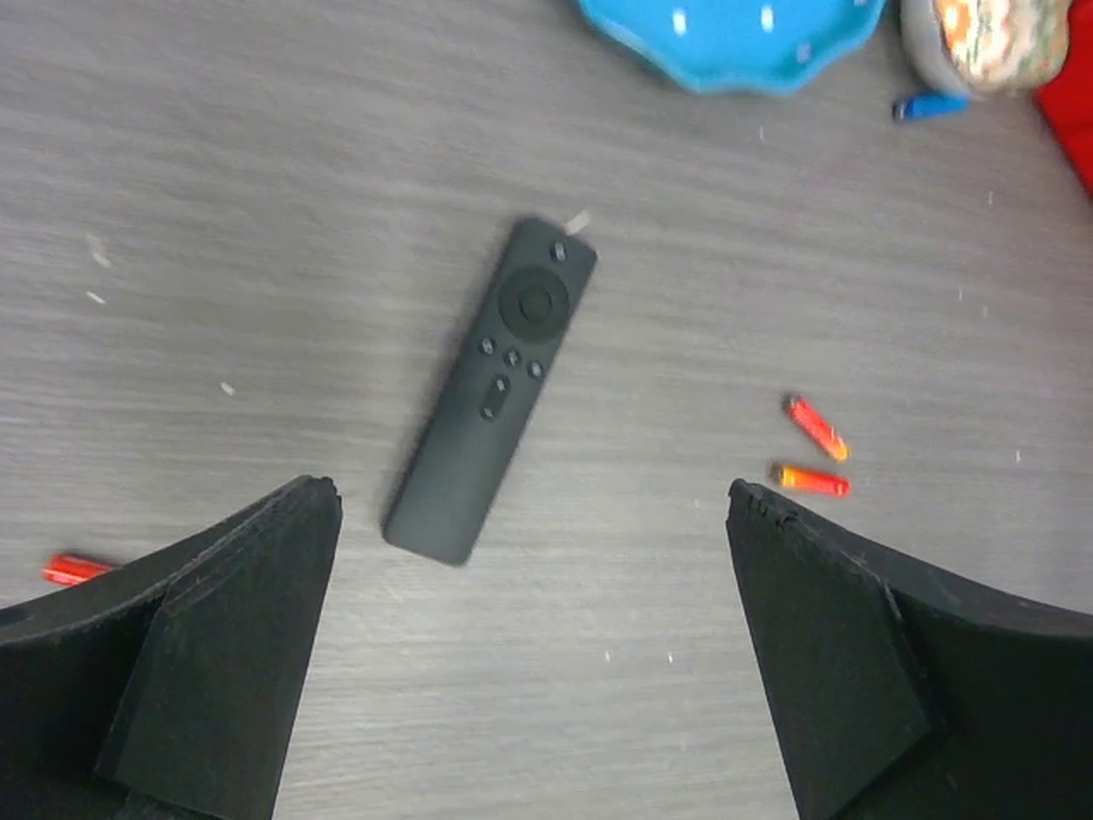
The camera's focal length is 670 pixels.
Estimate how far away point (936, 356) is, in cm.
37.2
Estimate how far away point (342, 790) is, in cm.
28.9
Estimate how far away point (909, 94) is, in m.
0.352
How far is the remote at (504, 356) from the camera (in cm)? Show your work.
True span ≈ 15.1 cm
Opposite edges: (419, 554), (560, 230)
Span in pixels = √((560 - 419)² + (554 - 230)²) = 353 px
Depth = focal length · true span / span in pixels = 670 · 15.1 / 353 = 28.7 cm
